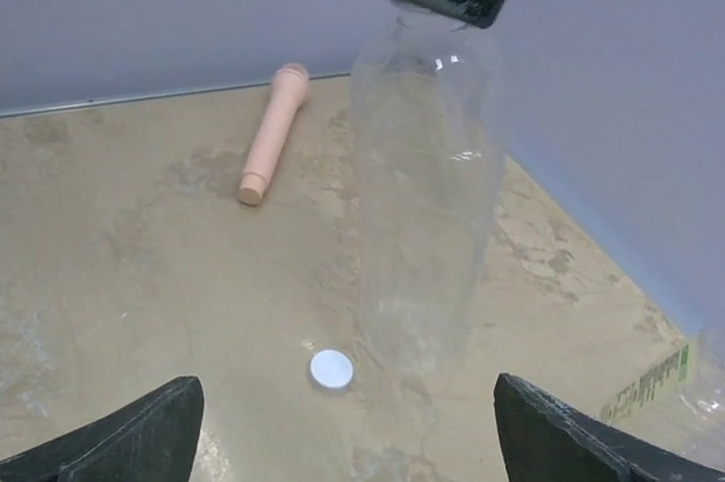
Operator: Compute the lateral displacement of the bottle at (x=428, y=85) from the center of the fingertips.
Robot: 2.8 centimeters right
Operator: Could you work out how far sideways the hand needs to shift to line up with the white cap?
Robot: 1.8 centimeters left
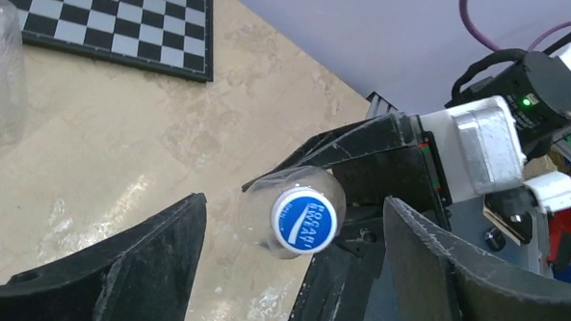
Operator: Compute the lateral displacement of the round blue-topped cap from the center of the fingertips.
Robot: 0.4 centimeters right
